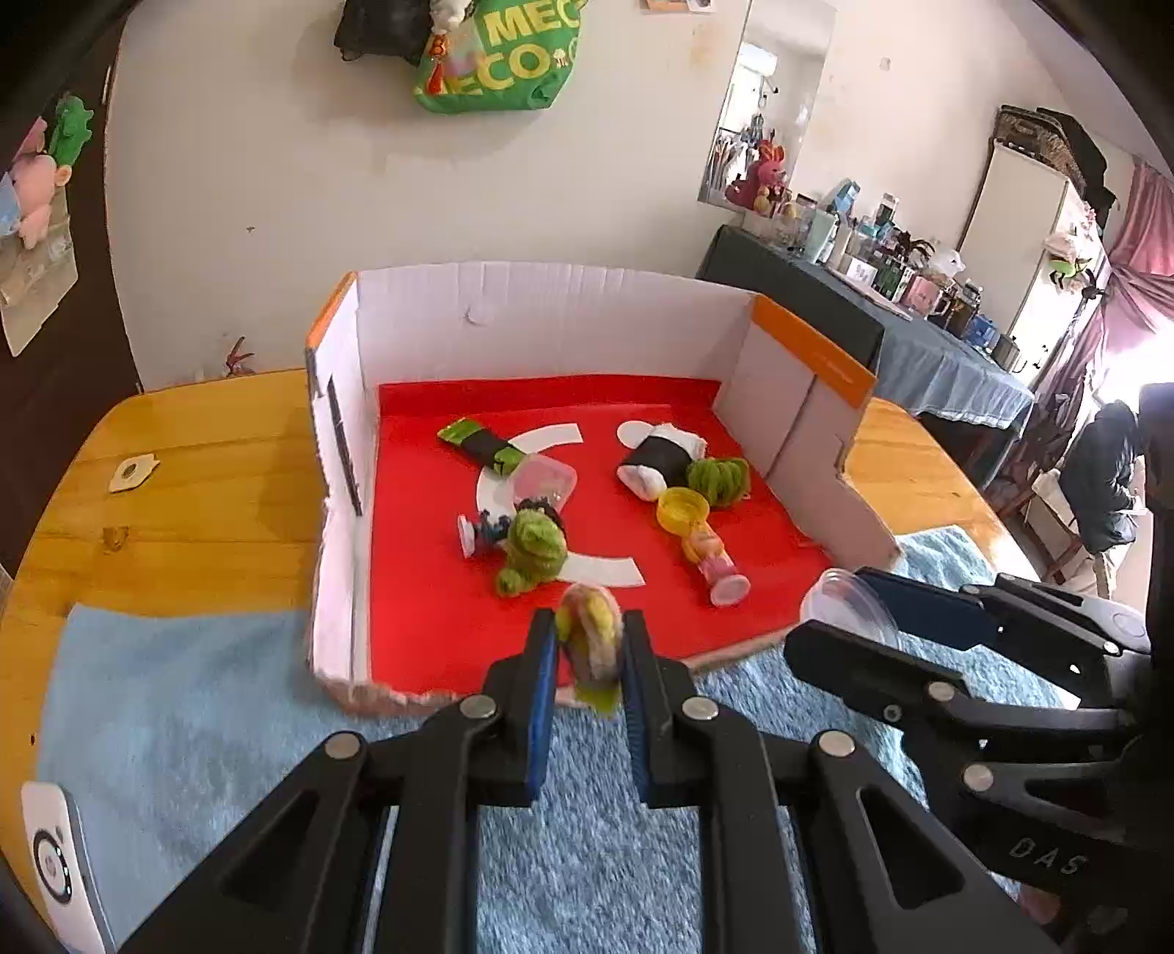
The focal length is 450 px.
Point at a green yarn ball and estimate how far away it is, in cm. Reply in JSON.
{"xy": [723, 481], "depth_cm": 26.2}
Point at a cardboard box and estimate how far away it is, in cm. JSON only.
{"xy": [544, 323], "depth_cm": 27.4}
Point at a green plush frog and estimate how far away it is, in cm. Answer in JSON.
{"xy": [533, 551], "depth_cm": 19.3}
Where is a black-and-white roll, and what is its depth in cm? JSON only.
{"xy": [661, 459], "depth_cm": 27.5}
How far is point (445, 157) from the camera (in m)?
0.80
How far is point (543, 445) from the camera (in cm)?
29.2
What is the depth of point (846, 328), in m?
0.75
